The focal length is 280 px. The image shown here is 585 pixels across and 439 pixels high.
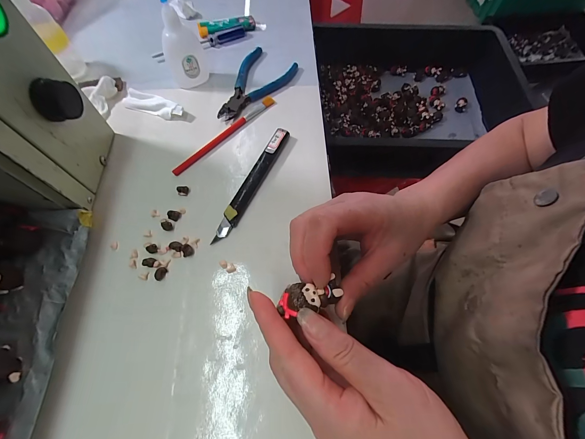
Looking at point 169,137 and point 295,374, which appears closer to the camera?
point 295,374

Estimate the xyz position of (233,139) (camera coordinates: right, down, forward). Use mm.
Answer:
(-65, -88, 303)

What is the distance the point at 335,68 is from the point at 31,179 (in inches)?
30.28

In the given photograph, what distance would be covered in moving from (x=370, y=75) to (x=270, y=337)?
79.6 cm

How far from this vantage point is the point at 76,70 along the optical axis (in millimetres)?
342

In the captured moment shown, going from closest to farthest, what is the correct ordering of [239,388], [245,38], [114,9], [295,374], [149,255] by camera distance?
[295,374] < [239,388] < [149,255] < [245,38] < [114,9]

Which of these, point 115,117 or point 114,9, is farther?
point 114,9

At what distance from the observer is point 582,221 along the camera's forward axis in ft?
0.522

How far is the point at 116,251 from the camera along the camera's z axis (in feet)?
0.818

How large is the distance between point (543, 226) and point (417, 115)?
589mm

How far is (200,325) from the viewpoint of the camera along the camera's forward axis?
0.740 ft

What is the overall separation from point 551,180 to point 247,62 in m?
0.328

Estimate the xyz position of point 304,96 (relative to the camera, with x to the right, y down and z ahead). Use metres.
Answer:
(0.014, -0.152, 0.341)

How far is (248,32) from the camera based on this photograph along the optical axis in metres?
0.377

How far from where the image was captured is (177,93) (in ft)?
1.091

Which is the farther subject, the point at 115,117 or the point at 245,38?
the point at 245,38

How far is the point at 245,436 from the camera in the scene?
19.4 centimetres

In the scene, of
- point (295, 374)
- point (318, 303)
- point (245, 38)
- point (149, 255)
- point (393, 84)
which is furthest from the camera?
point (393, 84)

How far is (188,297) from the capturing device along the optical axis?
0.776 ft

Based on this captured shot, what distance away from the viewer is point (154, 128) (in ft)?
1.025

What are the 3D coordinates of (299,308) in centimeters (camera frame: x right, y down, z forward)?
(0.5, 5.6, 17.4)

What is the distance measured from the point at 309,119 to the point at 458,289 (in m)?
0.235

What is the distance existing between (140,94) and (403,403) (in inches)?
15.13
